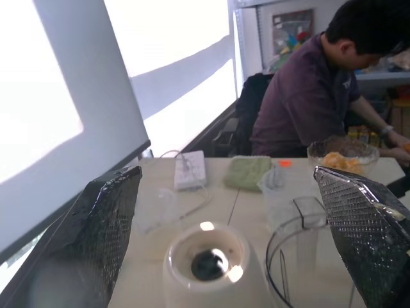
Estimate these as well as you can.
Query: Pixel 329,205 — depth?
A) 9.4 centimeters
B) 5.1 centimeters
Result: A)
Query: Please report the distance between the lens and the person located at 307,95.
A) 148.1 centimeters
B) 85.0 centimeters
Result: B)
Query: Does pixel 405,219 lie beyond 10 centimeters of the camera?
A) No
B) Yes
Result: A)
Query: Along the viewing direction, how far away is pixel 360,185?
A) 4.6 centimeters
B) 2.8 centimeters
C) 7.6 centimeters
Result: C)
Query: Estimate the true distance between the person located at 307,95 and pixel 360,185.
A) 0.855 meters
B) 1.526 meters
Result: A)
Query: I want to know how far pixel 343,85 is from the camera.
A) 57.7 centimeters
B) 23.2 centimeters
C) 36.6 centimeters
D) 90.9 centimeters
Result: D)
